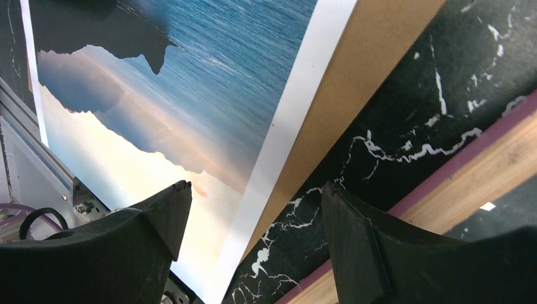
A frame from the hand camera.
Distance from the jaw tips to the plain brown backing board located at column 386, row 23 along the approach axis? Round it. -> 3cm
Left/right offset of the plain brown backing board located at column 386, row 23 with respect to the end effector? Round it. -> 6cm right
